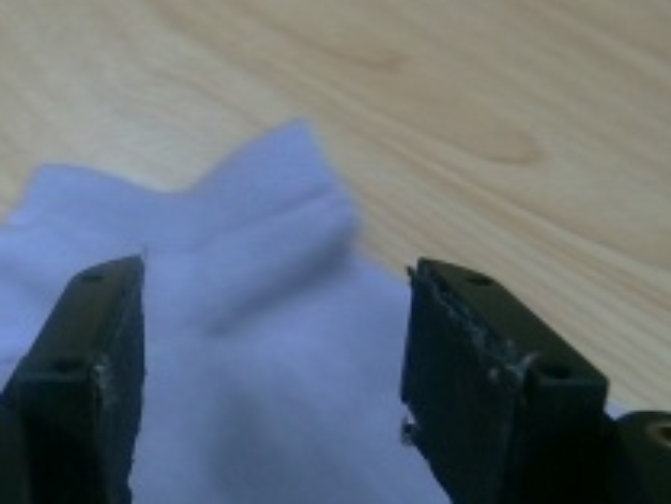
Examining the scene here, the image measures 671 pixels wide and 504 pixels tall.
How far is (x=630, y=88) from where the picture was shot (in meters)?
0.204

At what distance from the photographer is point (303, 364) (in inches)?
5.91

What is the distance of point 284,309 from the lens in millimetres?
155

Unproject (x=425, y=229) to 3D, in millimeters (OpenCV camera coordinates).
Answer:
(20, -5, 171)

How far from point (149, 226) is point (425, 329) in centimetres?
8.2

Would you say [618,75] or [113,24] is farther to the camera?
[618,75]

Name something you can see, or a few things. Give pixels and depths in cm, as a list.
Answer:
- sock (268, 383): 14.7 cm

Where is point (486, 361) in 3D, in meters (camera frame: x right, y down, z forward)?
(0.016, 0.012, 0.082)

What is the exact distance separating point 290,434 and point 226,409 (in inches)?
0.56

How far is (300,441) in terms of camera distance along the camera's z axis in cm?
14.2

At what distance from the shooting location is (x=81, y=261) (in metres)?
0.148

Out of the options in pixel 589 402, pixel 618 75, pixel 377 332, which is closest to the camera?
pixel 589 402

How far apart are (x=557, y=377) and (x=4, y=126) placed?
14.2 cm

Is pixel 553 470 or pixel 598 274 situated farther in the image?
pixel 598 274

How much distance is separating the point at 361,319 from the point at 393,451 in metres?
0.029

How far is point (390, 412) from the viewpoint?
14.9 centimetres

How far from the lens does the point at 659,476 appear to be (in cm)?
6.7

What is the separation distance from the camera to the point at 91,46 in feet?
0.585
